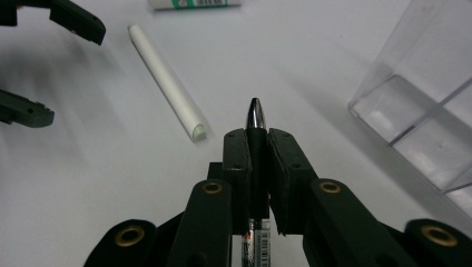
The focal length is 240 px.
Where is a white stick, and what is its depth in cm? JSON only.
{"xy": [166, 79], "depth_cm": 20.4}
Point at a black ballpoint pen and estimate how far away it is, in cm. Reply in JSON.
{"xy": [256, 239], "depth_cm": 8.0}
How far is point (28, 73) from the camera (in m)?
0.232
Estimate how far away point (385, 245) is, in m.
0.048
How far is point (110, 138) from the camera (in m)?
0.193
